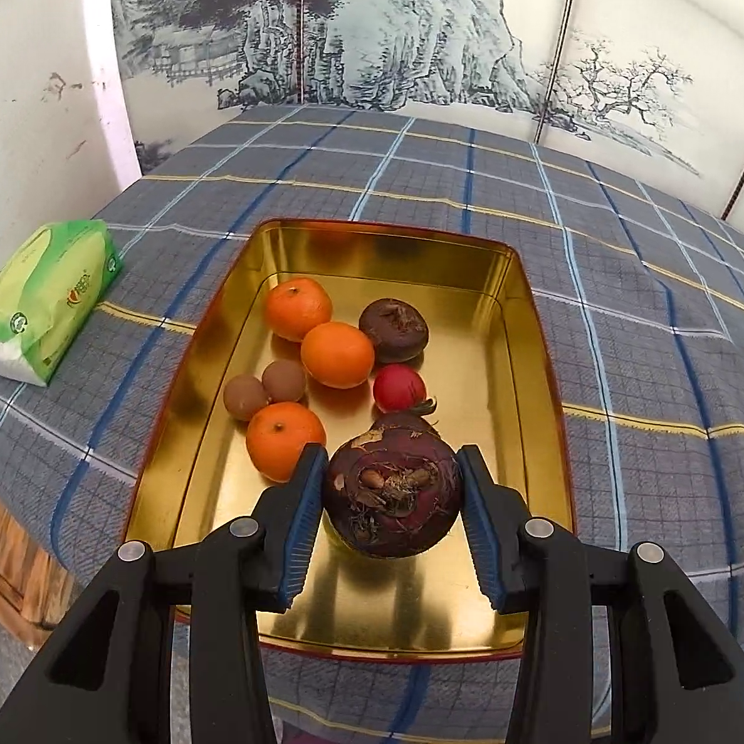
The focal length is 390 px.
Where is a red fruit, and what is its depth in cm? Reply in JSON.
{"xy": [400, 388], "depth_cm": 19.7}
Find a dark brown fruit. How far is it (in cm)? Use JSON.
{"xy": [396, 329], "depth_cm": 22.2}
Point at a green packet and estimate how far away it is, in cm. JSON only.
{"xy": [62, 298], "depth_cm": 20.0}
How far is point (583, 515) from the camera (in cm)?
18.1
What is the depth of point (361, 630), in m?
0.141
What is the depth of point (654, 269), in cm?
35.1
